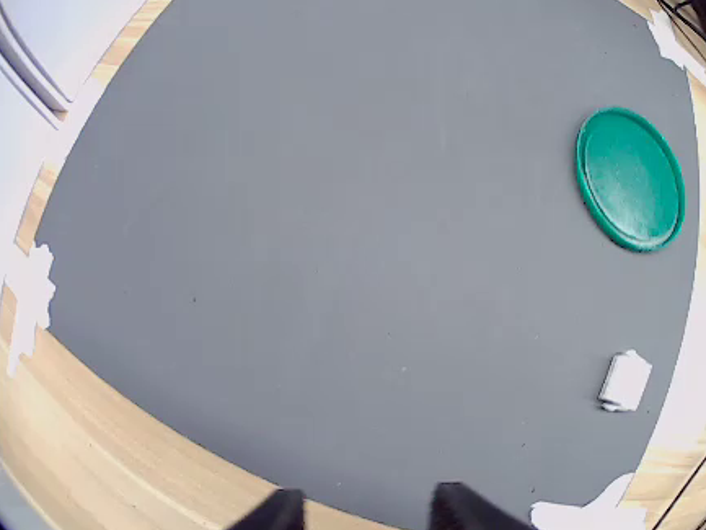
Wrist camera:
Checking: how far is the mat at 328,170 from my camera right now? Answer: Close to 21.7 centimeters.
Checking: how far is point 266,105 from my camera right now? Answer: Close to 22.6 centimeters.
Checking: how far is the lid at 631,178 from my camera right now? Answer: Close to 20.5 centimeters.
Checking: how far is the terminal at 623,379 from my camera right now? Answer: Close to 17.9 centimeters.
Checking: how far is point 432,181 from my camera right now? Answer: Close to 21.3 centimeters.
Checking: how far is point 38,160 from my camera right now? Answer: Close to 22.7 centimeters.
